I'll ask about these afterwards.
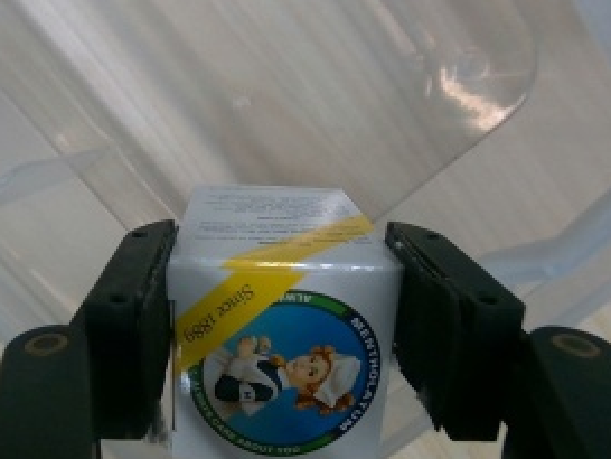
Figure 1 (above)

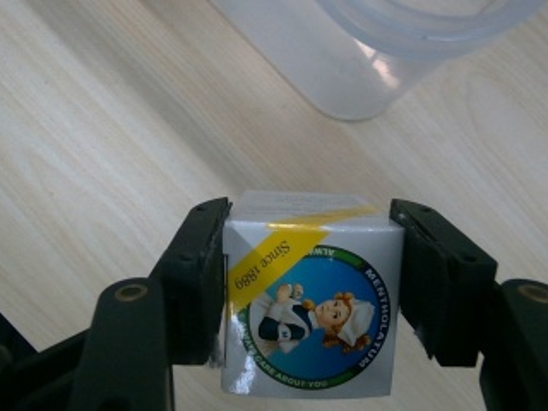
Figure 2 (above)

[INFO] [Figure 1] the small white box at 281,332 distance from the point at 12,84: 6 inches
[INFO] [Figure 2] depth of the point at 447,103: 8 inches
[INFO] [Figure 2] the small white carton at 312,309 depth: 3 inches
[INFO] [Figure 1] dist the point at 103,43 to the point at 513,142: 7 inches
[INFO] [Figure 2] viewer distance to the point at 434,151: 8 inches
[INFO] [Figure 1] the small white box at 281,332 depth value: 3 inches
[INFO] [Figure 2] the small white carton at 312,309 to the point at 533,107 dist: 7 inches
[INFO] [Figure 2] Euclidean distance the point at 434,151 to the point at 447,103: 1 inch
